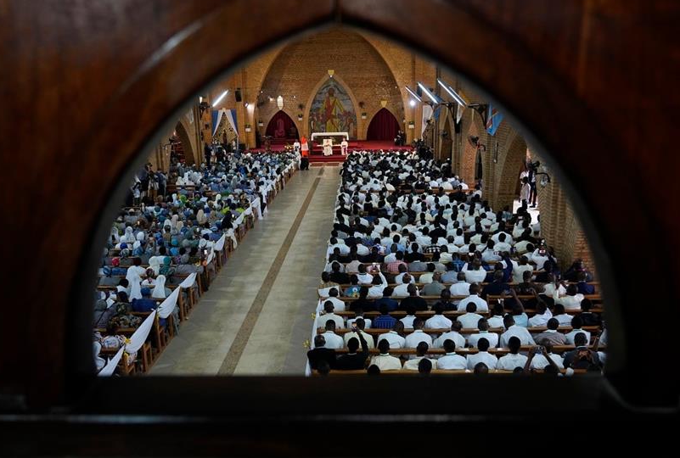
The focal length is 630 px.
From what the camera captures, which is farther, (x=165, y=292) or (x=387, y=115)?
(x=387, y=115)

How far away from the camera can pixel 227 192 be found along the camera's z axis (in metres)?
17.7

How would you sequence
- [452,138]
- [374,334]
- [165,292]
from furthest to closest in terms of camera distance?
[452,138]
[165,292]
[374,334]

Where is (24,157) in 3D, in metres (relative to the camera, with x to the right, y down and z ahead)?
(-0.69, -0.16, 1.36)

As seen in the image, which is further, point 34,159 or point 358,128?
point 358,128

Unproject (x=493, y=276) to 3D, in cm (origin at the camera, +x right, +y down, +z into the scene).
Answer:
(236, 72, 964)

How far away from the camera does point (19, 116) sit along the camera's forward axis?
53.2 inches

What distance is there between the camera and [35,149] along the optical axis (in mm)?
1356

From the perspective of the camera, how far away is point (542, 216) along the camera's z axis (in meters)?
12.8

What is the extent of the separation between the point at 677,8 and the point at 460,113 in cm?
1927

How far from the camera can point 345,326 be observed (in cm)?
810

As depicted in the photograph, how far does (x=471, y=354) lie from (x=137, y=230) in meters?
9.08

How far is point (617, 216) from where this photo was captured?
130 centimetres

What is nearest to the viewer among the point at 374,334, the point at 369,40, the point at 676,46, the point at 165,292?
the point at 676,46

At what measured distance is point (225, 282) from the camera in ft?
40.1

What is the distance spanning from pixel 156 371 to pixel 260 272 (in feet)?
14.4

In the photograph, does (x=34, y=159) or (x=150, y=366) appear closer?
(x=34, y=159)

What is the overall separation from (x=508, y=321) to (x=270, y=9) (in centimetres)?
669

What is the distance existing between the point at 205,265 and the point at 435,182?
9.57 m

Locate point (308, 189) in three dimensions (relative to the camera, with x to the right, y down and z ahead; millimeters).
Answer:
(-1130, -1418, 22494)

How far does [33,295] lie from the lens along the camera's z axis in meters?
1.39

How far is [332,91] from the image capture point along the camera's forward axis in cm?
3494

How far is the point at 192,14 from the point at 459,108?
19.5 meters
